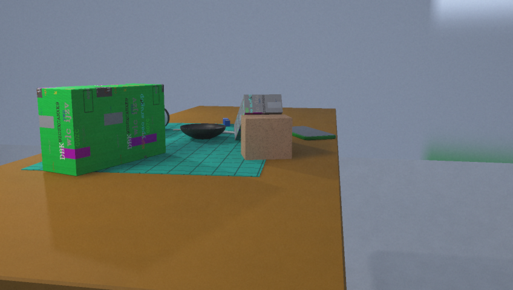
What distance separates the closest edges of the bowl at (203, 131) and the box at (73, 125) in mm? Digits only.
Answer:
122
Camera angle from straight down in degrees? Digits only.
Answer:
80
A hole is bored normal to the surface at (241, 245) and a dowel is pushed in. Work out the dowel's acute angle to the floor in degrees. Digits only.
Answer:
90
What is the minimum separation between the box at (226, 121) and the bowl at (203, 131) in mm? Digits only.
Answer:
138
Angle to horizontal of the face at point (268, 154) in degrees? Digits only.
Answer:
90
